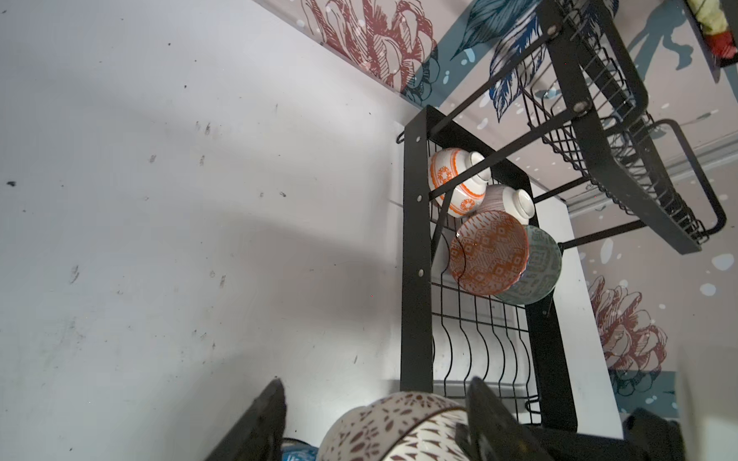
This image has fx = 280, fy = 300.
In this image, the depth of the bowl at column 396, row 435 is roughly 11.5 centimetres.
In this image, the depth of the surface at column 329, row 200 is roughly 35.8 centimetres.
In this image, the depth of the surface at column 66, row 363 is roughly 19.8 centimetres.
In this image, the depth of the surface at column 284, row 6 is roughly 43.3 centimetres.
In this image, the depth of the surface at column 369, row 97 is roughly 46.3 centimetres.
